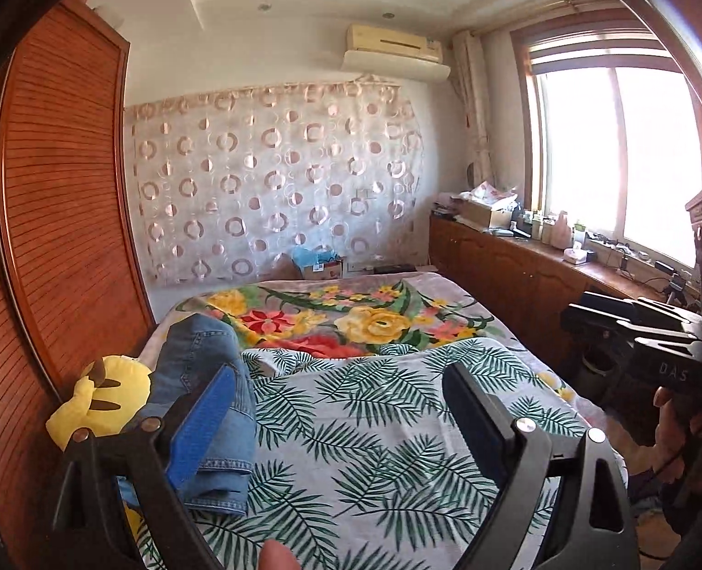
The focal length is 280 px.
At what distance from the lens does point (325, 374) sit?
1.612ft

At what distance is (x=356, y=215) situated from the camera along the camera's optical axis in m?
2.18

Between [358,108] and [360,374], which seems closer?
[360,374]

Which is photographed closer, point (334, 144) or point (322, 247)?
point (334, 144)

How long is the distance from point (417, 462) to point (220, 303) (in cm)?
116.4

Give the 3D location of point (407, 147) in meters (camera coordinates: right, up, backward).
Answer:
(0.465, 1.116, -2.082)

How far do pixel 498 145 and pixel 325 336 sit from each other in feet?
6.79

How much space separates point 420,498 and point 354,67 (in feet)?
7.78

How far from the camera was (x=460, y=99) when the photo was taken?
201.5 cm

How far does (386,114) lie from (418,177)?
0.59 metres

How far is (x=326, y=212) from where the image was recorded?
211.2cm

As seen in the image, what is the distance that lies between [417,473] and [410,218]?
2200 mm

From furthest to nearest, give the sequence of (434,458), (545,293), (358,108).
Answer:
(358,108) > (545,293) > (434,458)

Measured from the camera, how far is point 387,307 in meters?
1.29

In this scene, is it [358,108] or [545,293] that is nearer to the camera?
[545,293]

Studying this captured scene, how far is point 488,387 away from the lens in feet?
1.43

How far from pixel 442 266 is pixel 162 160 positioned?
7.698 feet

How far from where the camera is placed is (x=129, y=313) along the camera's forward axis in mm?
891

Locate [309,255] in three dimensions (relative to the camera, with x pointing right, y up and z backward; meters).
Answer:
(-0.311, 0.219, -2.107)

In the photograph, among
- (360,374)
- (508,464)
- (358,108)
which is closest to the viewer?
(508,464)

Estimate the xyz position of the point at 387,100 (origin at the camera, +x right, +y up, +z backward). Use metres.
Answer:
(0.309, 1.469, -1.890)

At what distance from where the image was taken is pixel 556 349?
1.21 metres

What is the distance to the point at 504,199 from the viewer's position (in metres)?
1.75
